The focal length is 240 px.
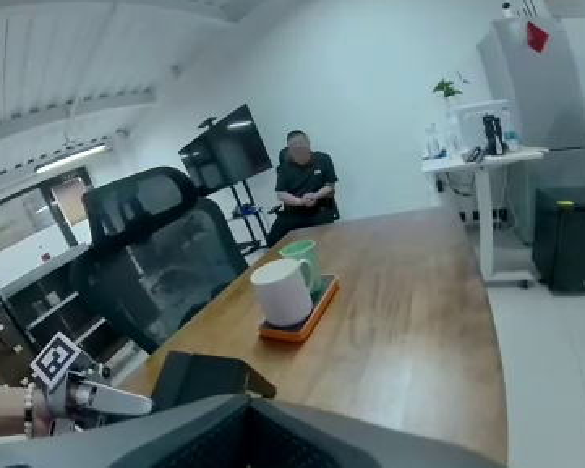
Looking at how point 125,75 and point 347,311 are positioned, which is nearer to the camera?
point 347,311

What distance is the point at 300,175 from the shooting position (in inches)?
79.77

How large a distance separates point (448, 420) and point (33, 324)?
206.8 centimetres

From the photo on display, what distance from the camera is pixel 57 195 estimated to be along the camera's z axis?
294.2cm

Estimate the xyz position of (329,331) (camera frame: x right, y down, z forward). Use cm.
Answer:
(6.2, 15.1, 36.8)

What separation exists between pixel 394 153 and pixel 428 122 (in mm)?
368

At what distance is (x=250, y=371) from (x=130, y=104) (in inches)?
154.99

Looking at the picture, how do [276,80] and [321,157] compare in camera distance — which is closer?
[321,157]

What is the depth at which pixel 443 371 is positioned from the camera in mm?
240

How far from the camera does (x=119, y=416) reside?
0.620 feet

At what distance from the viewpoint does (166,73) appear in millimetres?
2833

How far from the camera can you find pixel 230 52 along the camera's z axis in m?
2.330

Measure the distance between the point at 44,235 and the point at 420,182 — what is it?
16.348ft

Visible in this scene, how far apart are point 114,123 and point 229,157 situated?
245.2 cm

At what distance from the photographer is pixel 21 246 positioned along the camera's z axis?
2.344 meters

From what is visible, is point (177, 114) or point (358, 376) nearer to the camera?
point (358, 376)

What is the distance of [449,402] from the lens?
0.202 meters

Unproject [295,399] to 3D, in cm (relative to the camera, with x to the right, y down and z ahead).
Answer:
(1.0, 20.1, 26.0)

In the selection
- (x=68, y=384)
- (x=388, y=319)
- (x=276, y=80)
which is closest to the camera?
(x=68, y=384)

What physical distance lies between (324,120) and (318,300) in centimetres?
211.8

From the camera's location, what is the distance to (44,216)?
272.6 cm

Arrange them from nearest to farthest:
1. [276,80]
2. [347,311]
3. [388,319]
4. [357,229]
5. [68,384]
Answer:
1. [68,384]
2. [388,319]
3. [347,311]
4. [357,229]
5. [276,80]

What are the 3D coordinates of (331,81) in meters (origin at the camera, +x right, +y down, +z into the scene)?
(0.367, -1.322, 2.029)
